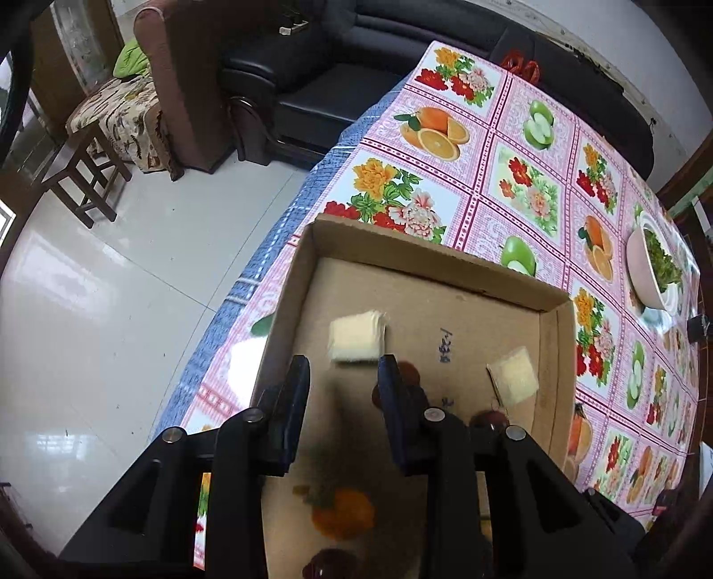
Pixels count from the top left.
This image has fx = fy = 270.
I need to know which is nearer the camera, the black sofa near 321,85 or the shallow cardboard box near 428,272.

the shallow cardboard box

I need to know which is nearer the camera, the point at 245,279 or the point at 468,204.

the point at 245,279

I need to know which is nearer the camera, the pink fruit-and-flower cloth near 526,187 or the point at 147,384.

the pink fruit-and-flower cloth near 526,187

I need to know which is nearer the camera, the point at 392,329 or the point at 138,144.

the point at 392,329

What's the depth to the point at 125,351? Answer in cm. A rough figure will do. Spell it out.

eighty-seven centimetres

Can you tell how far the point at 286,194 is from the camera? Answer in cm. A rough figure will do. Spell it out.

one hundred fifteen centimetres

